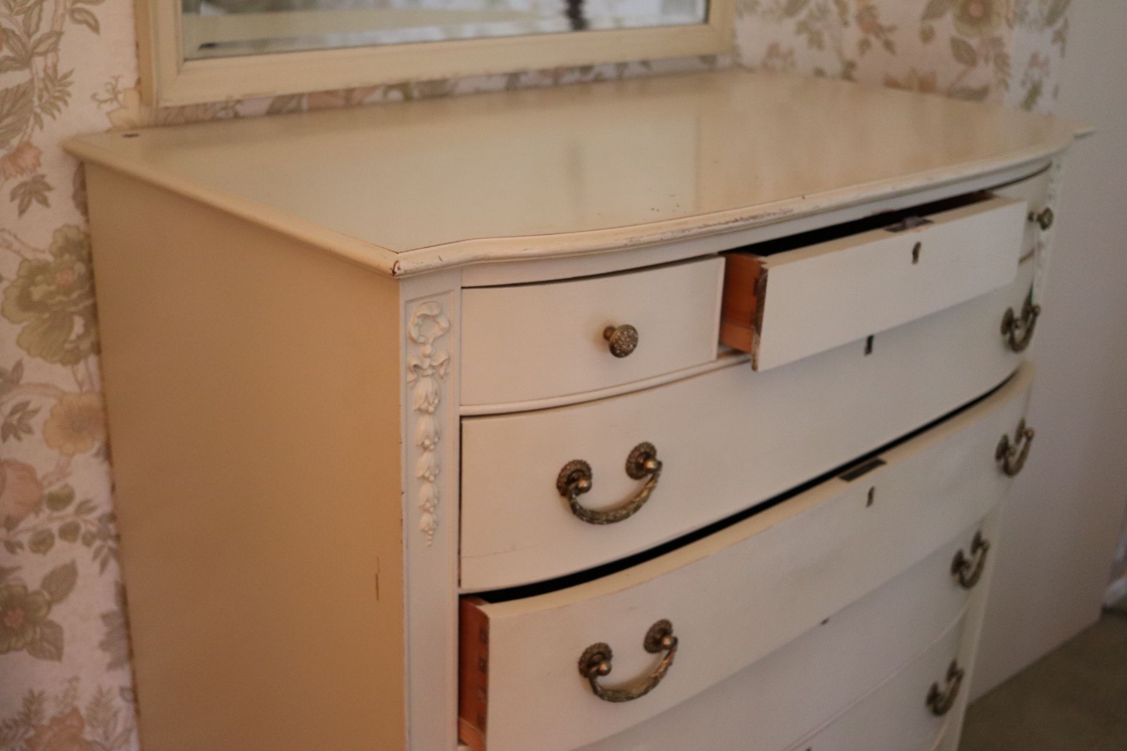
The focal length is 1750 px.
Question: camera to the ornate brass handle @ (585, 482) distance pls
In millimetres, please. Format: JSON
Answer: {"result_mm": 1790}

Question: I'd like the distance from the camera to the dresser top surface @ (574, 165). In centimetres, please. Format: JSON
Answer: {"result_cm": 198.8}

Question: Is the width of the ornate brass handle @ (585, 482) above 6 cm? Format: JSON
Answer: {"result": true}

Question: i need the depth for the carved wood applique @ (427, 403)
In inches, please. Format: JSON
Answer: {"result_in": 66.5}

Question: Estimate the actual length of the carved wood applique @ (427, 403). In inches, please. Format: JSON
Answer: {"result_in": 9.2}

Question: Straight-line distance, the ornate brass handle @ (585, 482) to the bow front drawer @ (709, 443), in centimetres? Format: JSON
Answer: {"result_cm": 19.5}

